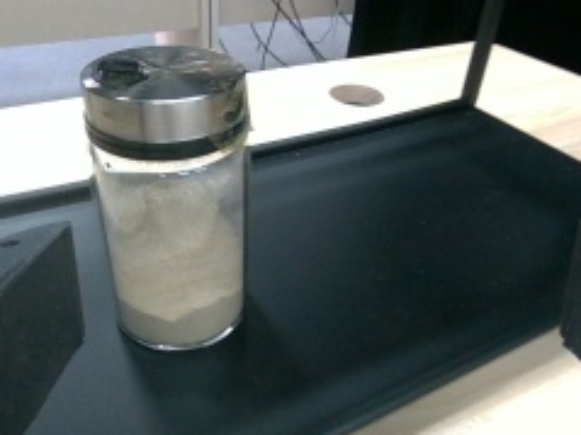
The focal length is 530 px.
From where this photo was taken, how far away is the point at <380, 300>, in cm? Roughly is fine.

The point at <380, 300> sits about 25cm away.

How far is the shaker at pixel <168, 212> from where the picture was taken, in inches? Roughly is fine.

7in or so.

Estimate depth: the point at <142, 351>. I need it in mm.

Somewhere near 213mm.

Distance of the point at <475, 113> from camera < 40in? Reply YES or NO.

YES

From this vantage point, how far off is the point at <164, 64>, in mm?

Looks like 179mm.

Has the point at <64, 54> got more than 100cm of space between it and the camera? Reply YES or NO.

YES

